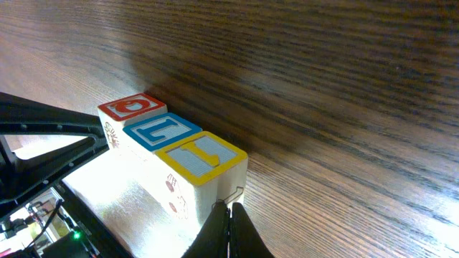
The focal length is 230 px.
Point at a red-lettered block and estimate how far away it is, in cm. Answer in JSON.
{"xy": [125, 111], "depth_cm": 12.7}
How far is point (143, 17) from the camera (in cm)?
12.4
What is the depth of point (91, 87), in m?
0.204
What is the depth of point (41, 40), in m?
0.239
